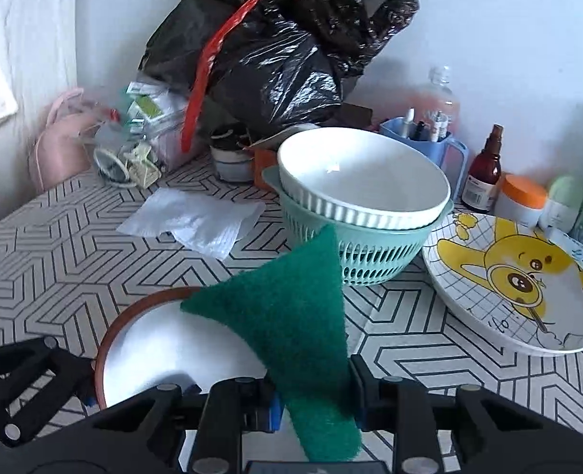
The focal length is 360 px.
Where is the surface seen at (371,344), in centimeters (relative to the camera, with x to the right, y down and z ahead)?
(5.8, 7.8, 24.8)

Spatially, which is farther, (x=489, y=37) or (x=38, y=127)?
(x=38, y=127)

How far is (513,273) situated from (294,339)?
314mm

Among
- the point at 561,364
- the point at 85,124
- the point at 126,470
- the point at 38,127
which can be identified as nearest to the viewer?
the point at 126,470

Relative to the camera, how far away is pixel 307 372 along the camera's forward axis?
0.102 meters

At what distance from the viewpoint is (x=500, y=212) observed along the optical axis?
1.354 feet

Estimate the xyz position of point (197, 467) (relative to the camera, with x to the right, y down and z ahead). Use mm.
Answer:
(-18, 40, 52)

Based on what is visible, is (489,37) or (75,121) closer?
(489,37)

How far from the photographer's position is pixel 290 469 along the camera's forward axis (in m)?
0.052

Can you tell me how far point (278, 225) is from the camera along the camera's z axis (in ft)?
1.227

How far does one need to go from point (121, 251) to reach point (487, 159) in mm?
445

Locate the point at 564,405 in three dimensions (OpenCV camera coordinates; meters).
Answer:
(0.211, 0.124, 0.192)

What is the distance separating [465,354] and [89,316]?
305mm

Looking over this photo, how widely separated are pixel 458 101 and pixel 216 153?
0.310m

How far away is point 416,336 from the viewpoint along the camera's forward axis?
0.836ft

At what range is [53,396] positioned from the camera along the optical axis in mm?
118

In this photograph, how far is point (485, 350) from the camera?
0.242 m

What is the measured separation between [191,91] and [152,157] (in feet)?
0.321

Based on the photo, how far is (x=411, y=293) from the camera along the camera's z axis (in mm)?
295

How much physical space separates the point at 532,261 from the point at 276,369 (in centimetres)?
35.4

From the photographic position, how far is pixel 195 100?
0.400m

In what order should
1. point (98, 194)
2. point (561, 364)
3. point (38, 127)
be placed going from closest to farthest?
1. point (561, 364)
2. point (98, 194)
3. point (38, 127)

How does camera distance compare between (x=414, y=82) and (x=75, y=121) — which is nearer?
(x=414, y=82)
